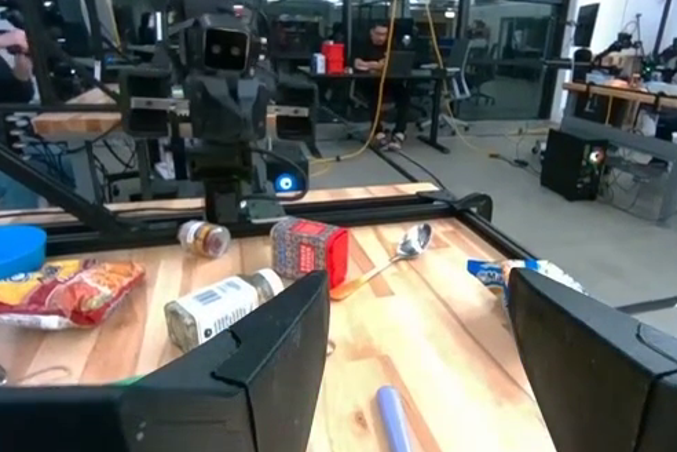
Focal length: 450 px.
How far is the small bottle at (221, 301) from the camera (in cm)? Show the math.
Physical size ≈ 11.3 cm
Endpoints: (168, 332), (274, 272)
Apparent size = √((274 − 168)² + (332 − 272)²) = 122 px
Depth = focal length × physical size / apparent size = 450 × 11.3 / 122 = 41.7 cm
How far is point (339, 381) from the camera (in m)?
0.389
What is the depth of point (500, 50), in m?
5.165
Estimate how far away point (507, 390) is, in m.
0.388
